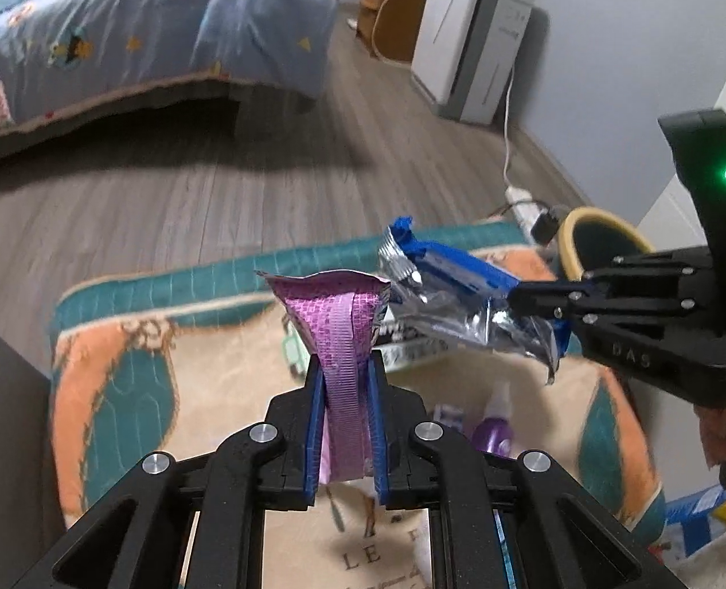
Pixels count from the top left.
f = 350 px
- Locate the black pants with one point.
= Black pants not found
- how far between the purple tube at pixel 490,427 and pixel 454,353
In inches, please. No need to be exact.
= 3
- What's the straight distance from pixel 125,468 over to the purple wrapper at pixel 342,334, in inches? No need to be exact.
= 8
- Next, the distance between pixel 147,72 and pixel 496,430. In inches, please. No need to be exact.
= 35
- Q: distance between pixel 218,152 and pixel 255,161, in inches? No need to be exact.
= 4
- Point to the patterned rug.
= 118,392
